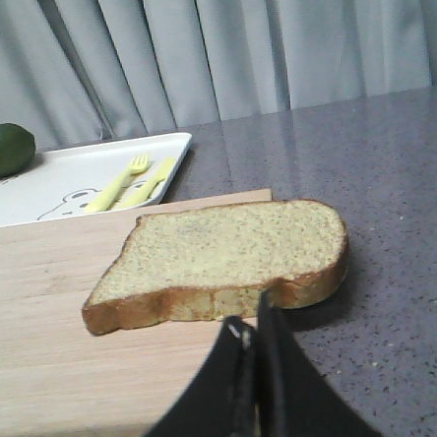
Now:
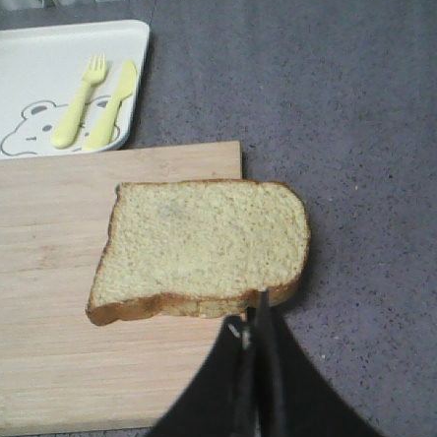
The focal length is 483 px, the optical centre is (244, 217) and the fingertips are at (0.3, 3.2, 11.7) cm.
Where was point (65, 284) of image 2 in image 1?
[68, 304]
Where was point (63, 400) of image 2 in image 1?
[37, 407]
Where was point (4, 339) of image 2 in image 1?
out of view
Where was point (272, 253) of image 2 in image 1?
[301, 249]
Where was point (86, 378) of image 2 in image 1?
[69, 385]
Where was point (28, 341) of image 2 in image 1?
[12, 354]
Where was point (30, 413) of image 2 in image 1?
out of view
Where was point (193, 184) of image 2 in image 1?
[217, 208]
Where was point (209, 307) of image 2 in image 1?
[225, 301]
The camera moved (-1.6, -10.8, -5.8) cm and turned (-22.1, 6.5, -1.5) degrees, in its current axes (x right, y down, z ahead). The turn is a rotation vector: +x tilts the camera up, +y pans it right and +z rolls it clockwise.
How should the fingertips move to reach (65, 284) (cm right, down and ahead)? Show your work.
Match in image 1: (68, 304)
Lens distortion: small
Corrected for the turn = (68, 304) rotated by (22.1, -6.5, 1.5) degrees = (1, 109)
Shift in y = 109 - 284 = -175 px
Pixels from centre = 109 - 217 = -108 px
Depth = (focal length × move down - pixels from centre × move ahead) / shift = (483 × (-10.8) - (-108) × (-5.8)) / (-175) = (-5216.4 - 626.4) / (-175) = -5842.8 / (-175) = 33.4 cm
Right of the camera = (x - centre x) × depth / focal length = (65 - 244) × 33.4 / 483 = -12.4 cm
Down from the camera = (y - centre y) × depth / focal length = (284 - 217) × 33.4 / 483 = 4.6 cm
Offset = (right, down, depth) - fingertips = (-12.4, 4.6, 33.4) - (0.3, 3.2, 11.7) = (-12.7, 1.4, 21.7) cm
Would the fingertips close on that exact spot? no
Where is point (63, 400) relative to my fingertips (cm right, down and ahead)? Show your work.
Match in image 1: (37, 407)
Lens distortion: small
Corrected for the turn = (37, 407) rotated by (22.1, -6.5, 1.5) degrees = (-17, 210)
Shift in y = 210 - 400 = -190 px
Pixels from centre = 210 - 217 = -7 px
Depth = (focal length × move down - pixels from centre × move ahead) / shift = (483 × (-10.8) - (-7) × (-5.8)) / (-190) = (-5216.4 - 40.6) / (-190) = -5257 / (-190) = 27.7 cm
Right of the camera ≈ -10.3 cm
Down from the camera ≈ 10.3 cm
Offset = (right, down, depth) - fingertips = (-10.3, 10.3, 27.7) - (0.3, 3.2, 11.7) = (-10.6, 7.1, 16.0) cm
Would the fingertips close on that exact spot? no
